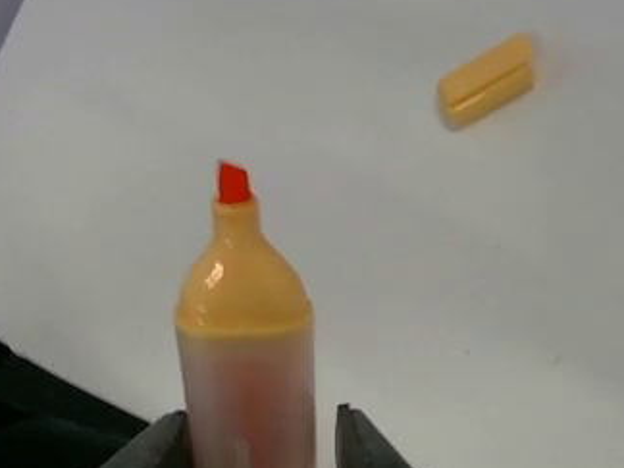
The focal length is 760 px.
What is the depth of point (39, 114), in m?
0.521
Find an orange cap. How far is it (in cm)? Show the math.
Location: (490, 78)
Opposite edges: (439, 109), (534, 55)
Size in the image = sqrt((534 - 439)^2 + (109 - 55)^2) = 109 px
Physical size ≈ 4.4 cm
Distance = focal length * physical size / size in the image = 760 * 4.4 / 109 = 30.7 cm
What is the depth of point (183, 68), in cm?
45.0
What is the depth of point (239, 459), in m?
0.139
